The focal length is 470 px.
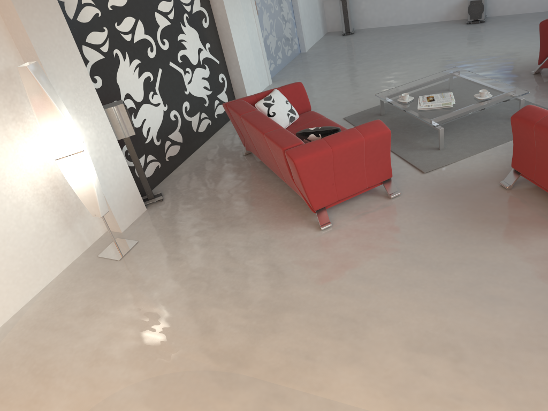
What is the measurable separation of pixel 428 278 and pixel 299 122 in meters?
2.35

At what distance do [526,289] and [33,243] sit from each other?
3.83 m

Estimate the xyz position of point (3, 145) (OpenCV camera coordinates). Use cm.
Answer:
(-215, -48, 377)

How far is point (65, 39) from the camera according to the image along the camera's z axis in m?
3.96

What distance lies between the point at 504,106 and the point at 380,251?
271 cm

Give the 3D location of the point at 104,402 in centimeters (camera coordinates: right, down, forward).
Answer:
(-108, 125, 302)

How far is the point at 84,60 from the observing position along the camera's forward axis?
14.4ft

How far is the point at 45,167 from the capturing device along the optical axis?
13.5ft

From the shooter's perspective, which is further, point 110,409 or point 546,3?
point 546,3

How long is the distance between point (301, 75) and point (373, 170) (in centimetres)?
387

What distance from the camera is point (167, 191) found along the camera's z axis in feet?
17.1

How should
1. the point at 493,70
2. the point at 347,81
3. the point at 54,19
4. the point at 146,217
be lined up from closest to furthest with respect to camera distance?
the point at 54,19, the point at 146,217, the point at 493,70, the point at 347,81

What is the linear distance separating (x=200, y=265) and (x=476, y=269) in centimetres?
214

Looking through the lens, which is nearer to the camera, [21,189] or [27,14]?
[27,14]

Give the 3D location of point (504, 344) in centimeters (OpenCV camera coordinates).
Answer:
(135, 81, 277)

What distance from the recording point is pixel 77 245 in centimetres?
448

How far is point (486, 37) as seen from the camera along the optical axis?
720 cm

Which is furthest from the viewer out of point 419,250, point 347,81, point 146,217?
point 347,81

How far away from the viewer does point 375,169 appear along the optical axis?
4144mm

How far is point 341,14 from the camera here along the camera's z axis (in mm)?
8729

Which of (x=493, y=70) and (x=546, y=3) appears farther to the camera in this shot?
(x=546, y=3)

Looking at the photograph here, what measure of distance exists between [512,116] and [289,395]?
8.87ft

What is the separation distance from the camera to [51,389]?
10.5ft
